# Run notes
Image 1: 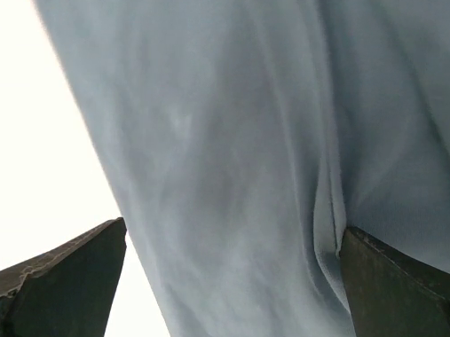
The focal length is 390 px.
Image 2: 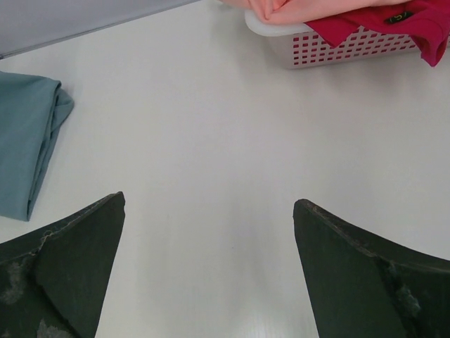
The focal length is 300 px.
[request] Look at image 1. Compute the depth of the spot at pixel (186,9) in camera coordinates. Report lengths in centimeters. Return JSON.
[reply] {"answer_cm": 14.5}
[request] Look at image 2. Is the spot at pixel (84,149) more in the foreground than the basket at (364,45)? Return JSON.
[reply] {"answer": false}
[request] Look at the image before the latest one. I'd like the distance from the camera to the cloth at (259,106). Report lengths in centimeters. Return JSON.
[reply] {"answer_cm": 14.3}
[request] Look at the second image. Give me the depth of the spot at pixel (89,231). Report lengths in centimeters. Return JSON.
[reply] {"answer_cm": 10.8}
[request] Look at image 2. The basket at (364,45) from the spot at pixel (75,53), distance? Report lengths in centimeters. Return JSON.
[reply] {"answer_cm": 49.7}
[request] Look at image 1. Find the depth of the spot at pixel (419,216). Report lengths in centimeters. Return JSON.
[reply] {"answer_cm": 13.1}
